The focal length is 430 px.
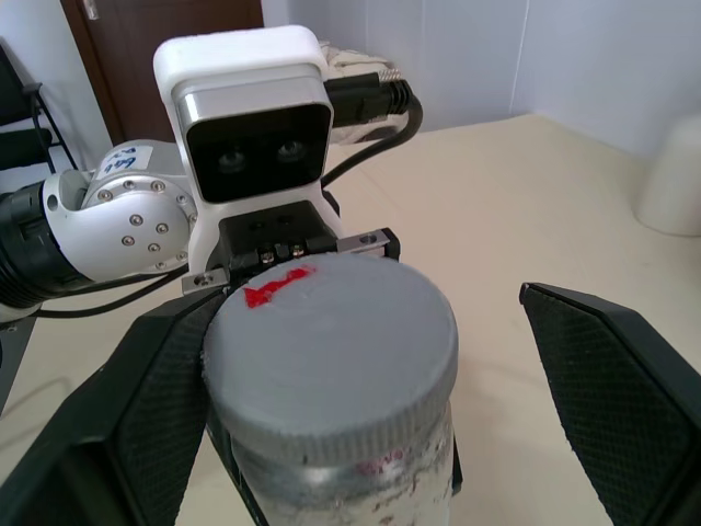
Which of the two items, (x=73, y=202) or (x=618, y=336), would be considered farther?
(x=73, y=202)

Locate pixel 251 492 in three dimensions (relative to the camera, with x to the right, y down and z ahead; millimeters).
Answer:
(-19, 49, 90)

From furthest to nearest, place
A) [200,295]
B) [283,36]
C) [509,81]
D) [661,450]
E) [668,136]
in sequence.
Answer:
[509,81]
[668,136]
[283,36]
[200,295]
[661,450]

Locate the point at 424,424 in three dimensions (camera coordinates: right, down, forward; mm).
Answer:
(14, 28, 72)

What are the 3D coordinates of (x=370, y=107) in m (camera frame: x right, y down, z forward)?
(0.009, -0.049, 0.141)

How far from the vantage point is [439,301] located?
8.6 cm

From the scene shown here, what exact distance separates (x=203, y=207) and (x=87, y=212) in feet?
0.267

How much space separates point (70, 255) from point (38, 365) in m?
0.196

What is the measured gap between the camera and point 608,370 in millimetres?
71

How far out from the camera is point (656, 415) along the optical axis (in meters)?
0.061

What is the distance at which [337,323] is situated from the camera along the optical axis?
0.082m

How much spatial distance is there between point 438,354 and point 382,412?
0.050 ft

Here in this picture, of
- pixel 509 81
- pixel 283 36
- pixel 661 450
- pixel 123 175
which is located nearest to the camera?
pixel 661 450

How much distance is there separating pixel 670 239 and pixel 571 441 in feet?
1.530

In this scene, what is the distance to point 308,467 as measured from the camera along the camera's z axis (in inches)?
2.70

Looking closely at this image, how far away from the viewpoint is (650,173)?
1.555 ft

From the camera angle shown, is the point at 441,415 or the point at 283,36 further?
the point at 283,36

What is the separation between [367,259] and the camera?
9.9cm

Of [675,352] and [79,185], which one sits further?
[79,185]

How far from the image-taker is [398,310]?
0.274 ft

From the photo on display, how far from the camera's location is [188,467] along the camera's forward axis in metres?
0.075
